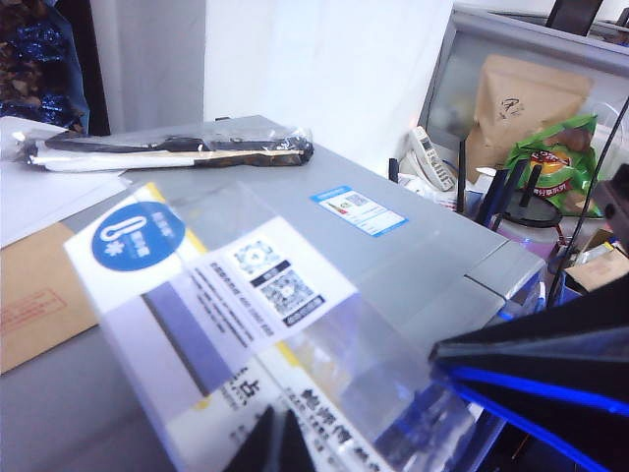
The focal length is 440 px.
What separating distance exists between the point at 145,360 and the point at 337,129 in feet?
2.339

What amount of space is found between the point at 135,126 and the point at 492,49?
2.630 ft

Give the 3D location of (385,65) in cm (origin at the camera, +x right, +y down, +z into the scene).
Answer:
(11.3, -31.0, 80.7)

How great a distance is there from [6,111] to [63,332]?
1.098ft

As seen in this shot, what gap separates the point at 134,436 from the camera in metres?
0.161

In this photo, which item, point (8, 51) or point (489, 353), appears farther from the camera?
point (8, 51)

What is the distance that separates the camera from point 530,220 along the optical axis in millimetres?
788

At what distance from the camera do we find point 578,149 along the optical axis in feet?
2.744

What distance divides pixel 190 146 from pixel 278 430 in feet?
0.987

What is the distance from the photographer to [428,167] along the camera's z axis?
0.974 metres

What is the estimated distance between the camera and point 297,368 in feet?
0.373

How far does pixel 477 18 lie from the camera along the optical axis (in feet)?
3.359

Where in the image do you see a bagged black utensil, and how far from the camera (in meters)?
[168, 149], 0.339 meters

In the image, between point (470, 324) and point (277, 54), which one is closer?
point (470, 324)

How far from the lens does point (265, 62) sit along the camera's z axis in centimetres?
59.0

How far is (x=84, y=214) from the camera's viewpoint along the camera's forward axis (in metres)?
0.265

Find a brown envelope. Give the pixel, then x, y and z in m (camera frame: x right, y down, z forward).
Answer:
(39, 296), at (-0.130, 0.027, 0.206)

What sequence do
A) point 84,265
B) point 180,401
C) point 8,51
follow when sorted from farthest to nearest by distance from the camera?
point 8,51 > point 84,265 > point 180,401

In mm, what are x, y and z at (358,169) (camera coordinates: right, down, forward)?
(32, -61, 402)
